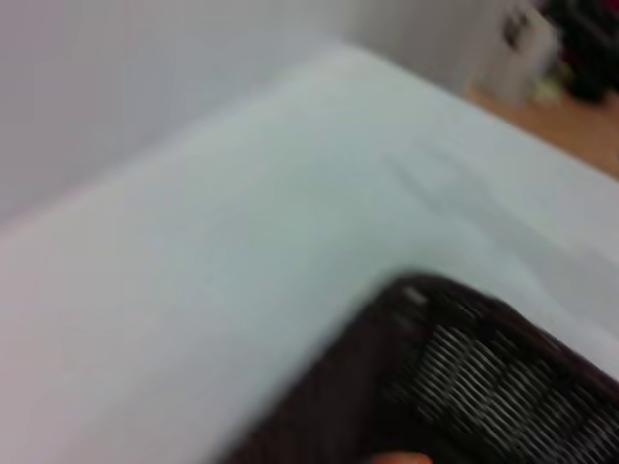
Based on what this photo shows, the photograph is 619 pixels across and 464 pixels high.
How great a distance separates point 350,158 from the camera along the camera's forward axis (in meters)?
0.715

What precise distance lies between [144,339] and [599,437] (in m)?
0.359

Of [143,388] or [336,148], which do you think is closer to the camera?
[143,388]

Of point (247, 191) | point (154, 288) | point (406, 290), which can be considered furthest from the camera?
point (247, 191)

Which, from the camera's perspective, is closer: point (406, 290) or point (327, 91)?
point (406, 290)

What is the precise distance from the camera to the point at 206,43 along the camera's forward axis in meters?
0.660

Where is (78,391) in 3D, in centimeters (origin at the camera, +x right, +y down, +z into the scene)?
(-17.7, 12.4, 46.8)

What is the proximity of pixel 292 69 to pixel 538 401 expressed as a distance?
553 mm

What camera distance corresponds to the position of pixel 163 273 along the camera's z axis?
56.3cm

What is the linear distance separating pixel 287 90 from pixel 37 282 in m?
0.420

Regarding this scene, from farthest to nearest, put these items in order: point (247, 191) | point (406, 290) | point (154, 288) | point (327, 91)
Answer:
point (327, 91) → point (247, 191) → point (154, 288) → point (406, 290)

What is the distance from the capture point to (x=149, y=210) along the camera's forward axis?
0.618 meters

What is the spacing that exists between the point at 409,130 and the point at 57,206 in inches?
17.07

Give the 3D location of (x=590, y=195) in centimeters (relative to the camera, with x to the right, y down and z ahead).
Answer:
(33.7, -4.6, 69.9)

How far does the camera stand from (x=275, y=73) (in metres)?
0.792

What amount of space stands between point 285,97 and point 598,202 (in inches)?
16.02

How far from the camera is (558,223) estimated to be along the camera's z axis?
657 millimetres

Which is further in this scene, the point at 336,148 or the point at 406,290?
the point at 336,148

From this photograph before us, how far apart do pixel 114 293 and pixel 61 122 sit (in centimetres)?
17.3

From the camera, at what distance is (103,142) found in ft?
2.030

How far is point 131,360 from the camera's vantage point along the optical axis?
494 mm

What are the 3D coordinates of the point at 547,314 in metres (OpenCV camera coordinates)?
(0.231, 0.076, 0.562)

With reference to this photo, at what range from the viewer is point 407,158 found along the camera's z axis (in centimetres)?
72.4
